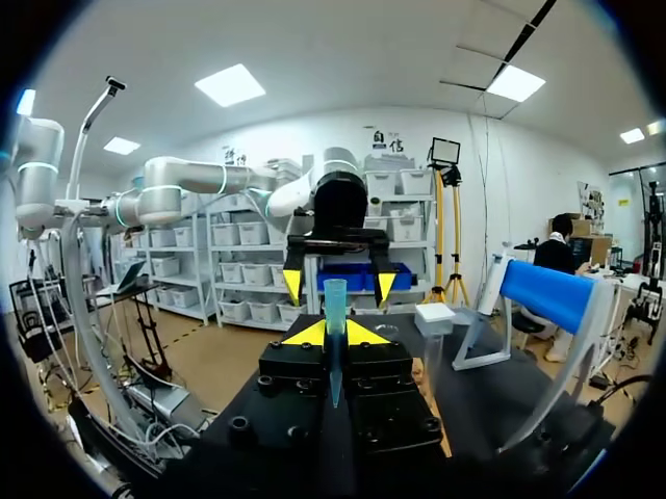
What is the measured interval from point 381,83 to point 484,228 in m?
2.054

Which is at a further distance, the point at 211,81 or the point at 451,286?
the point at 451,286

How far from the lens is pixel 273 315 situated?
7.141 ft

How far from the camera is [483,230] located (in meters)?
2.256

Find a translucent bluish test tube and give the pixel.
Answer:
(335, 301)

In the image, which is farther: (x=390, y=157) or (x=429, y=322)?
(x=390, y=157)

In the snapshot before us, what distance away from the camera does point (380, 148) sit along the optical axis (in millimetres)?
2373

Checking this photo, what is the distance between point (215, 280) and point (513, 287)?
2.700 m

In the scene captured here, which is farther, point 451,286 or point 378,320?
point 451,286

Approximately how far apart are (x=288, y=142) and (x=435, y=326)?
2606mm

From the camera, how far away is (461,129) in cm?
221.5

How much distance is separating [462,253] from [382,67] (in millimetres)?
2207

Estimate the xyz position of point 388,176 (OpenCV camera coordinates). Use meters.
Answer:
(0.468, -0.604, 1.900)

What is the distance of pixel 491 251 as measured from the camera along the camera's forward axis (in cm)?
224.9

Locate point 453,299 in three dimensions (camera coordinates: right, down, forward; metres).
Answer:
(1.157, 0.573, 1.921)

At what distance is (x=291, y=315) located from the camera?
6.891 feet

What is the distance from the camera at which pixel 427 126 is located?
89.75 inches

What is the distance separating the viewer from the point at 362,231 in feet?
0.964
